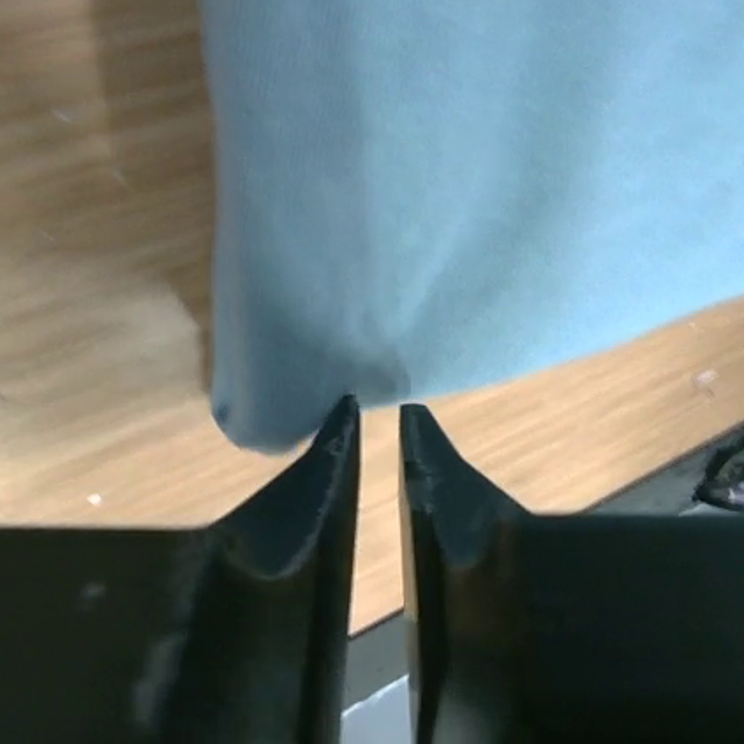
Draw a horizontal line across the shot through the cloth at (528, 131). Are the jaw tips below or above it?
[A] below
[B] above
A
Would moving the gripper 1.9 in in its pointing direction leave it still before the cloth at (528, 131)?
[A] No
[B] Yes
A
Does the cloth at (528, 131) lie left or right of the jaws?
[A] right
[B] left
A
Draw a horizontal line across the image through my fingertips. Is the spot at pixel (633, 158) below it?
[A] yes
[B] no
B
